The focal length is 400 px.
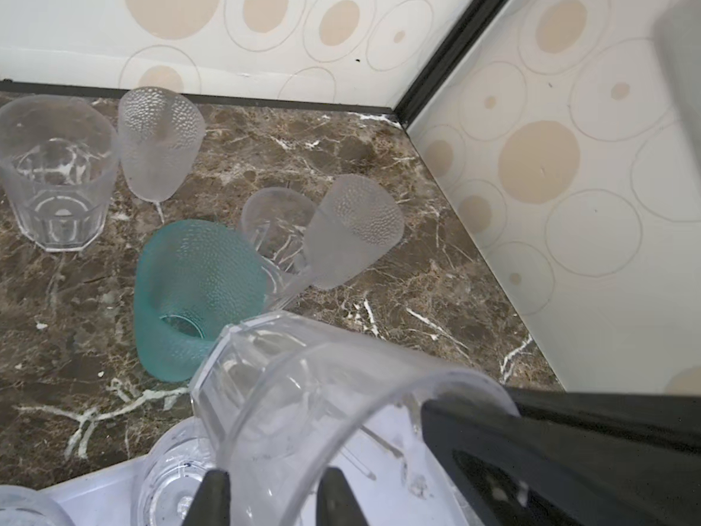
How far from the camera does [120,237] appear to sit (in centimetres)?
33.1

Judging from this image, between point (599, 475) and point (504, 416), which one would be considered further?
point (504, 416)

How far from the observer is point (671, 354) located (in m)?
0.543

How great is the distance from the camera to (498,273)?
67.7 centimetres

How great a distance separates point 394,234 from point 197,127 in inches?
7.86

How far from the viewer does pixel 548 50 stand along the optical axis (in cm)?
59.2

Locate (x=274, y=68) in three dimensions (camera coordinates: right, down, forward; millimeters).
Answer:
(-109, -252, 545)

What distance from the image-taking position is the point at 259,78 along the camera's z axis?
543 millimetres

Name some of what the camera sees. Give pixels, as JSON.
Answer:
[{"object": "held glass", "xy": [321, 405]}]

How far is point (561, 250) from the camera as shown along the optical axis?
2.004 feet

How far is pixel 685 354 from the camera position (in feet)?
1.754

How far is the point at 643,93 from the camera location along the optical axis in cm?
53.1

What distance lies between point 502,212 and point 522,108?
0.454 feet

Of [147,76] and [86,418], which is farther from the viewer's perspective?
[147,76]

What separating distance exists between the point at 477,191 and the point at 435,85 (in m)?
0.178

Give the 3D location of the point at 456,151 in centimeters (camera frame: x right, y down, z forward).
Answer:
(16.4, -17.2, 70.5)

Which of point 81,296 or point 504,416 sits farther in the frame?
point 81,296

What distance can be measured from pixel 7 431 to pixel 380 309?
0.349 m
